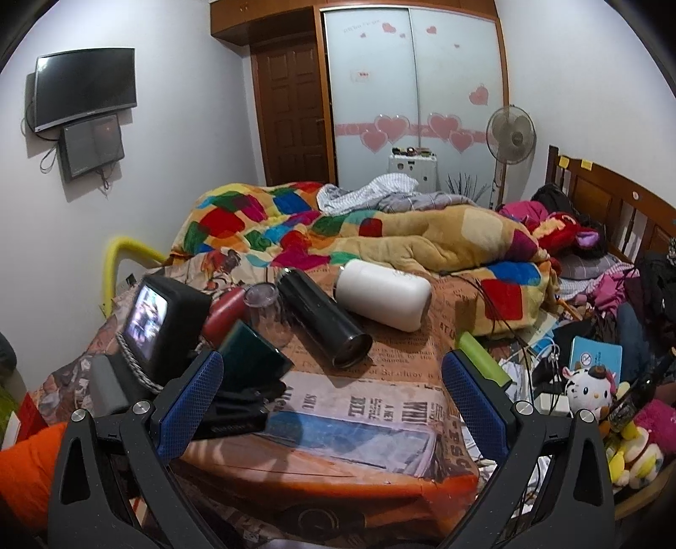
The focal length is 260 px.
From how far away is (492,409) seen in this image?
70 mm

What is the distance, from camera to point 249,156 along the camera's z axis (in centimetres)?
263.4

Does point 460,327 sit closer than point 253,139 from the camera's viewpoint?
Yes

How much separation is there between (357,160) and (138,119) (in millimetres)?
1741

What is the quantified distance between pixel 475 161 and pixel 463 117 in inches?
15.41

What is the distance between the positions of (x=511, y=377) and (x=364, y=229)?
2.051 feet

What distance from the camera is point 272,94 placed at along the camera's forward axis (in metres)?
2.307

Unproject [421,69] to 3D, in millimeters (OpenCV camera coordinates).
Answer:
(730, -1672, 1477)

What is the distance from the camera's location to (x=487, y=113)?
1534 mm

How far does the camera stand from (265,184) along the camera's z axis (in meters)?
2.950

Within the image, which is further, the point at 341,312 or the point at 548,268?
the point at 548,268

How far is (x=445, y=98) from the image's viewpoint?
157.1 centimetres

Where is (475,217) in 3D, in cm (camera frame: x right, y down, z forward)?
(41.0, -17.4, 63.9)

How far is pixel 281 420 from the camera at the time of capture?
288mm

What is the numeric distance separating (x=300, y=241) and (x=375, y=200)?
0.316m

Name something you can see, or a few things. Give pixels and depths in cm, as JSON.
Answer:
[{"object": "patchwork quilt", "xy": [296, 224], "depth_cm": 94.5}]

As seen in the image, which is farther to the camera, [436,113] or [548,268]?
[436,113]

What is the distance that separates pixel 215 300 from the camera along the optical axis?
0.502m
